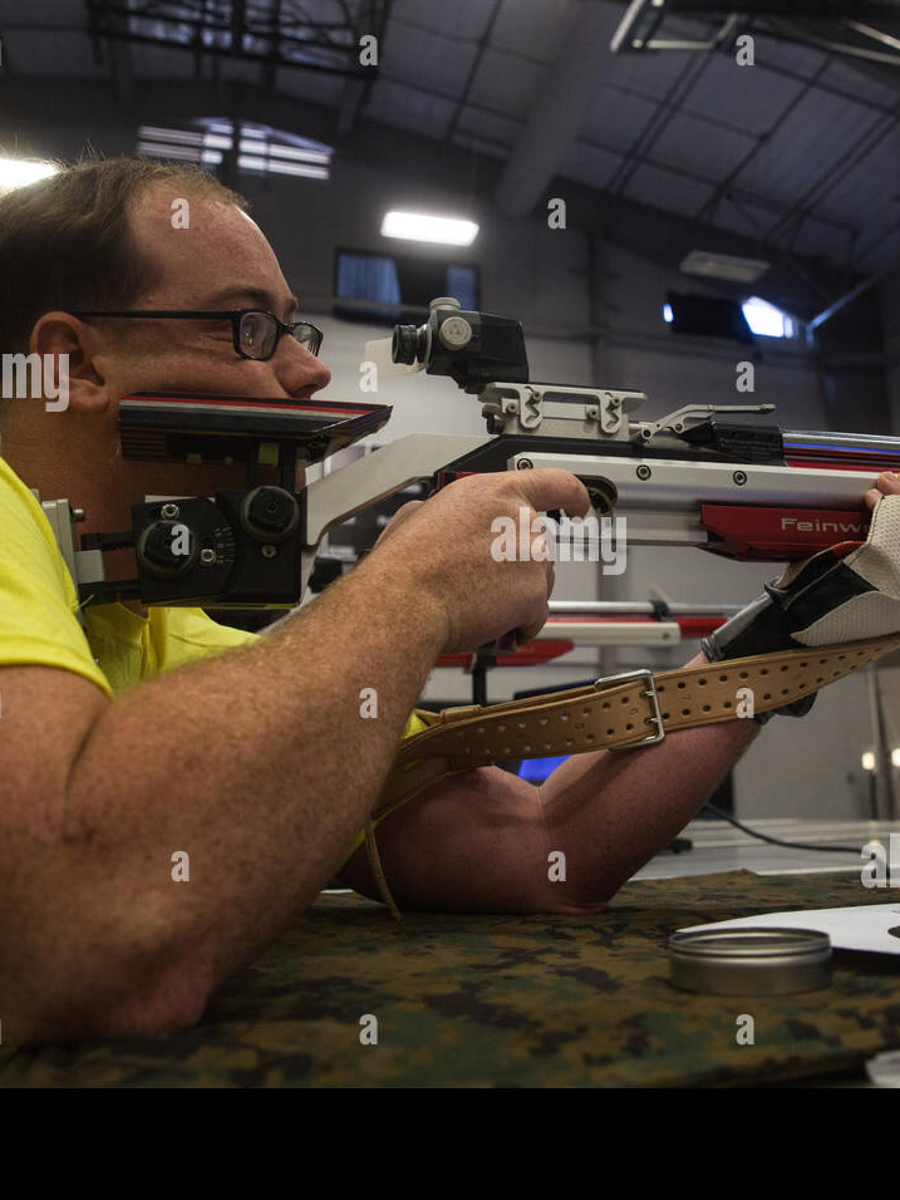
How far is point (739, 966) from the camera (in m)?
0.490
